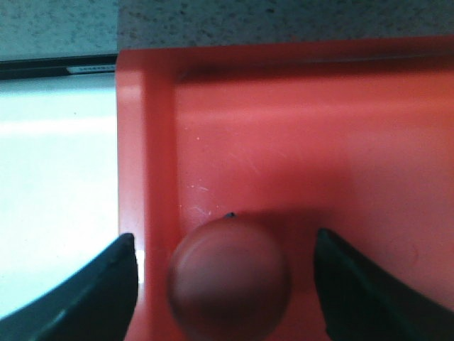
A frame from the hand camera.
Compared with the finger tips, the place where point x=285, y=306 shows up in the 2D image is lower.
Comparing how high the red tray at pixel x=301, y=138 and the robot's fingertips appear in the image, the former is higher.
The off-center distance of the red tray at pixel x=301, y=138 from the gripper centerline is 3.9 cm right.
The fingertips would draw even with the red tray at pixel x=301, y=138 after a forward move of 8.8 cm.
